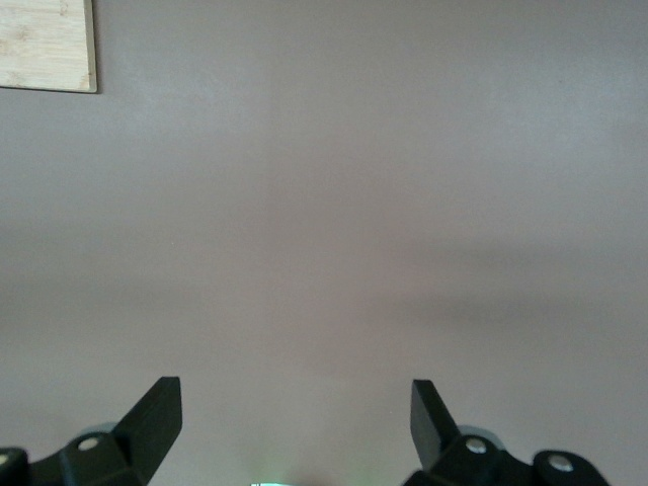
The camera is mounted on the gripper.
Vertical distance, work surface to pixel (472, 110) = 0.0 centimeters.
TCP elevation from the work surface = 41.1 centimeters.
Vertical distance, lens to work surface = 55.7 centimeters.
